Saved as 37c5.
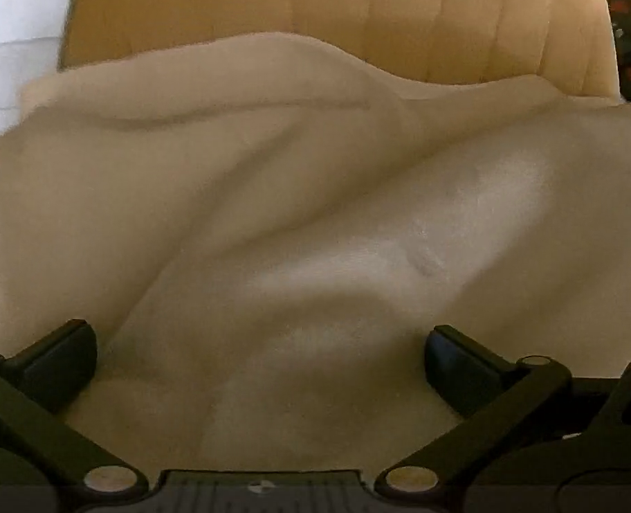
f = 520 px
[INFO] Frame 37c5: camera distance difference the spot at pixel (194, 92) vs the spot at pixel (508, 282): 4.3 cm
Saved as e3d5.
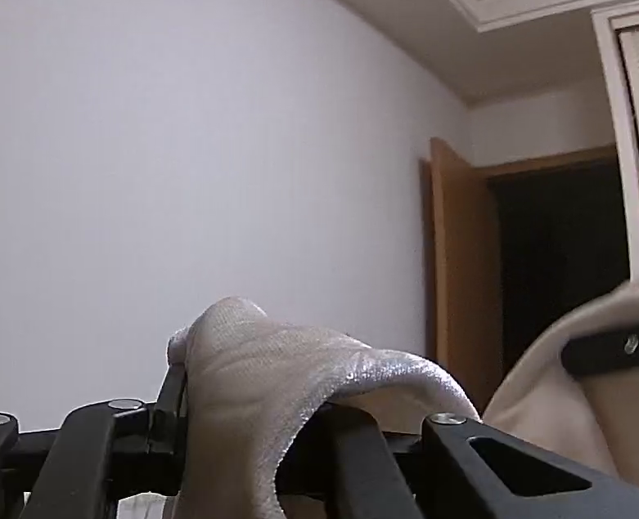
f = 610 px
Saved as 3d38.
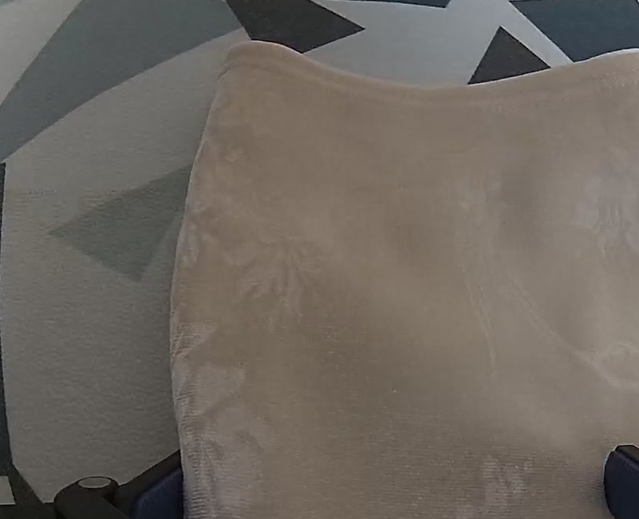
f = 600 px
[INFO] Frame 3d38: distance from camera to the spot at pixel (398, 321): 16.8 cm
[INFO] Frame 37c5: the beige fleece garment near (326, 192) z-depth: 17.8 cm
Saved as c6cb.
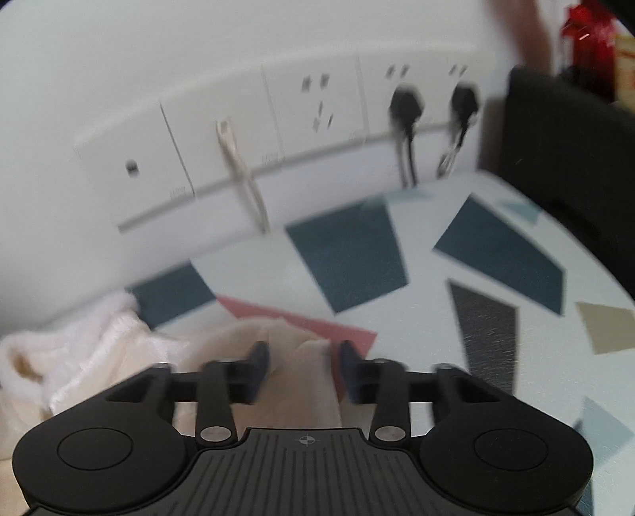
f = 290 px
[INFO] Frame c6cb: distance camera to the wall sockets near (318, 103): 23.6 cm
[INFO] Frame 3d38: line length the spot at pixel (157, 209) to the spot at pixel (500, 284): 12.4 cm
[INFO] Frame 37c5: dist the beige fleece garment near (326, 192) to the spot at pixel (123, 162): 7.2 cm
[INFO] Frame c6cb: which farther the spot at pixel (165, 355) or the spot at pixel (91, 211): the spot at pixel (91, 211)
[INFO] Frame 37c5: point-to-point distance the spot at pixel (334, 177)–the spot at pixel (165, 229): 6.3 cm
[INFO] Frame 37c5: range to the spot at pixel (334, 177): 18.4 cm
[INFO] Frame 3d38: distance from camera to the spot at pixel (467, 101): 22.1 cm
